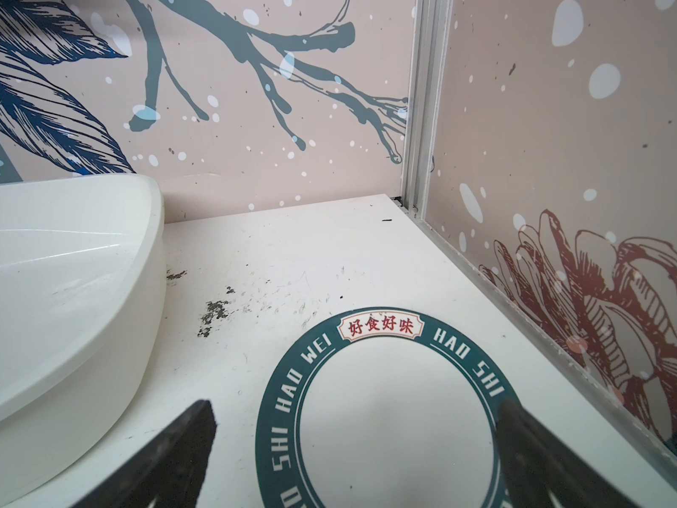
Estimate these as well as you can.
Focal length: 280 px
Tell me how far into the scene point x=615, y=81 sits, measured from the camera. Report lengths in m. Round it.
The camera is 0.20 m from point x=615, y=81.
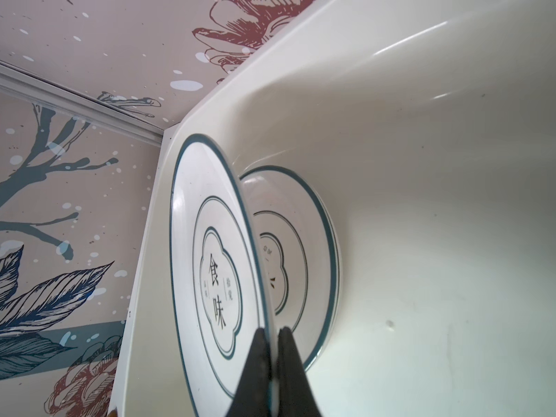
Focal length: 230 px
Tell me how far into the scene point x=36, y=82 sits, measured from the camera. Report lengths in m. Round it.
The camera is 0.43 m from point x=36, y=82.
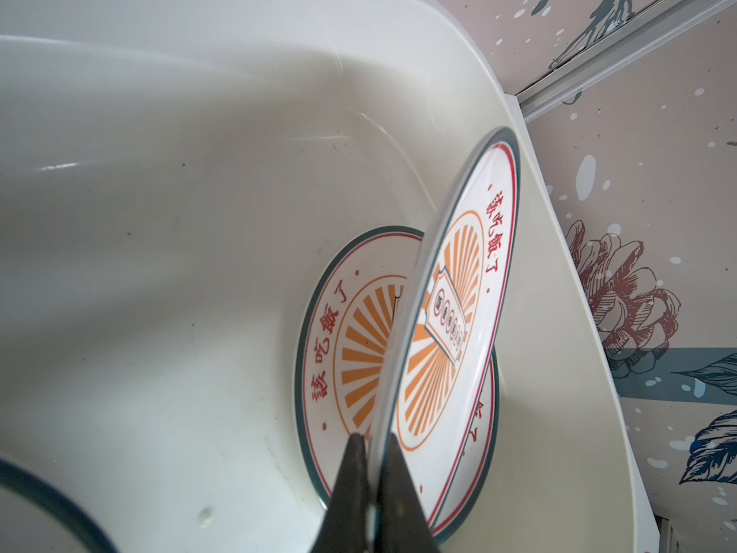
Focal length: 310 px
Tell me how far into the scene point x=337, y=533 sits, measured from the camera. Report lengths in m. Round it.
The camera is 0.06 m from point x=337, y=533.
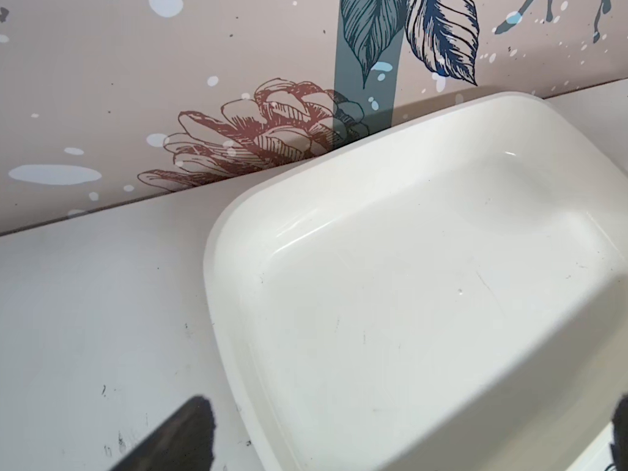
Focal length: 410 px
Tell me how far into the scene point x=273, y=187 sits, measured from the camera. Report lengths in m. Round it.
The camera is 0.40 m from point x=273, y=187.
